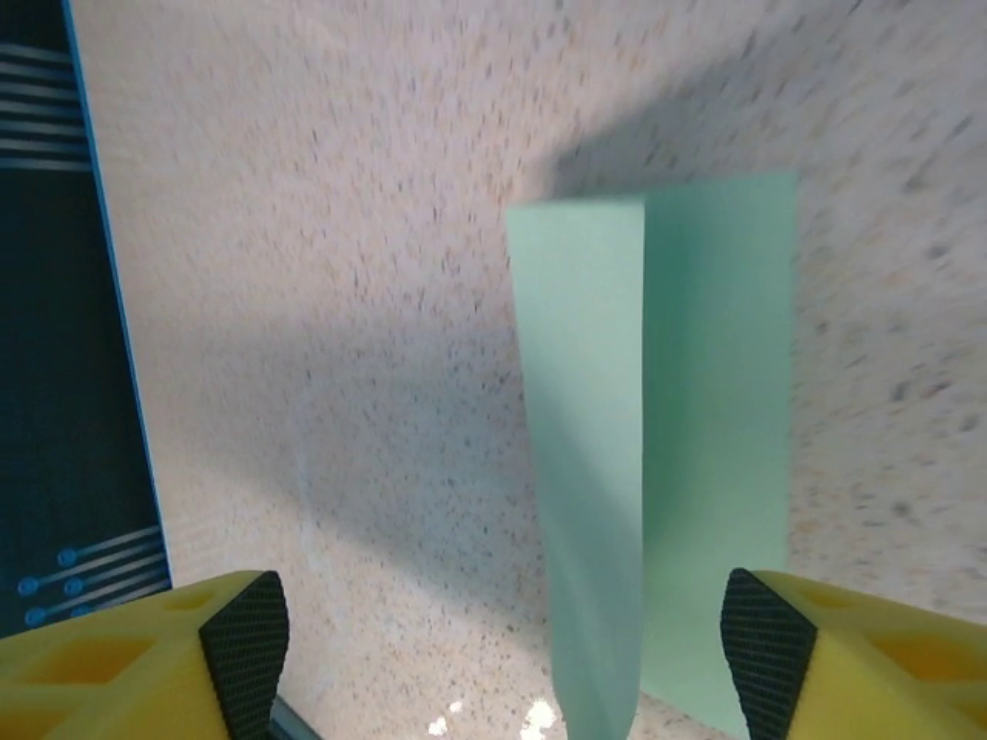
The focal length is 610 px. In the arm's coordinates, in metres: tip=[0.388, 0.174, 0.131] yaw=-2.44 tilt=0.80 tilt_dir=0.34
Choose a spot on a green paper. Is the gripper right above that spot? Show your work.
Green paper: at (663, 363)
Going straight down, the gripper lands at: (786, 429)
Error right in the image ≈ -0.041 m
Error up in the image ≈ 0.015 m
Image right, in the arm's axes = (cos(yaw), sin(yaw)) = (cos(-2.44), sin(-2.44)) = (-0.764, -0.645)
Image up, in the arm's axes = (-sin(yaw), cos(yaw)) = (0.645, -0.764)
Move = error right × image right + error up × image up = -0.041 × (-0.764, -0.645) + 0.015 × (0.645, -0.764) = (0.041, 0.015) m
Target = tip + move = (0.388, 0.174) + (0.041, 0.015) = (0.429, 0.189) m
Distance to move = √(0.041² + 0.015²) = 0.044 m
Lined up (within 0.02 m)? 0.044 ≥ 0.02, so no
